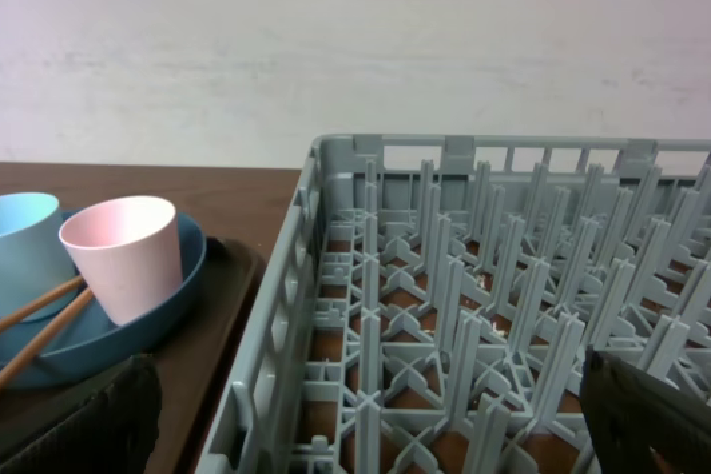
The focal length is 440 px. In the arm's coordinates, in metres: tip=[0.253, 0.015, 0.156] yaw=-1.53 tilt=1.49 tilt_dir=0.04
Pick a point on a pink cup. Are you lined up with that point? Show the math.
Pink cup: pixel (122, 265)
Spot straight below the gripper: below the picture
Gap right in the picture ≈ -0.161 m
Gap up in the picture ≈ 0.175 m
Picture right, in the arm's axes = (cos(yaw), sin(yaw)) = (cos(-1.53), sin(-1.53)) = (0.041, -0.999)
Picture up, in the arm's axes = (-sin(yaw), cos(yaw)) = (0.999, 0.041)
Move = gap right · picture right + gap up · picture up = -0.161 · (0.041, -0.999) + 0.175 · (0.999, 0.041) = (0.168, 0.168) m
Goal = tip + move = (0.253, 0.015) + (0.168, 0.168) = (0.421, 0.183) m
Distance to move = √(0.168² + 0.168²) = 0.238 m
Lined up (within 0.02 m)? 0.238 ≥ 0.02, so no
